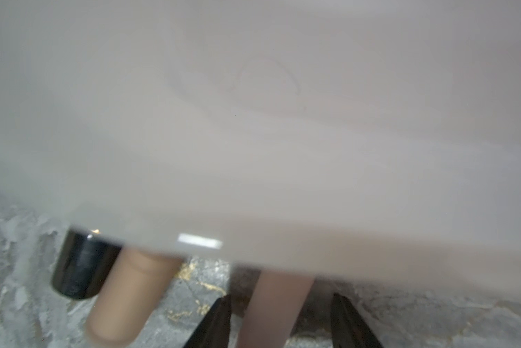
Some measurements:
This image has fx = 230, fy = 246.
**Give the end-effector-frame move to the storage box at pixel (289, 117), all three parts.
A) left 0.00 m, down 0.07 m, forward 0.02 m
B) left 0.00 m, up 0.07 m, forward 0.02 m**
B)

**Relative to my fingertips, how far to the side is the pale pink lipstick? (in m) No need to be exact.**
Left 0.01 m

